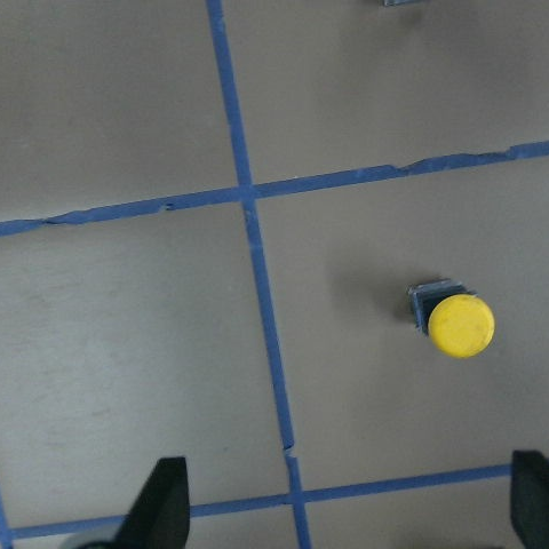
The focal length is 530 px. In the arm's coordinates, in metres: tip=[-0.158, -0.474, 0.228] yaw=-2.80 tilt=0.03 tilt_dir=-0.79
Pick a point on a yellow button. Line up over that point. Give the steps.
Yellow button: at (462, 320)
Spot straight below the gripper: (327, 325)
Offset right in the picture ≈ 0.078 m
Offset up in the picture ≈ 0.015 m
Picture right, in the arm's axes = (cos(yaw), sin(yaw)) = (cos(-2.80), sin(-2.80)) = (-0.942, -0.335)
Picture up, in the arm's axes = (-sin(yaw), cos(yaw)) = (0.335, -0.942)
Move = offset right × picture right + offset up × picture up = 0.078 × (-0.942, -0.335) + 0.015 × (0.335, -0.942) = (-0.068, -0.040) m
Target = tip + move = (-0.158, -0.474) + (-0.068, -0.040) = (-0.226, -0.514) m
Distance to move = √((-0.068)² + (-0.040)²) = 0.079 m
Lined up before moving (within 0.02 m)? 0.079 ≥ 0.02, so no
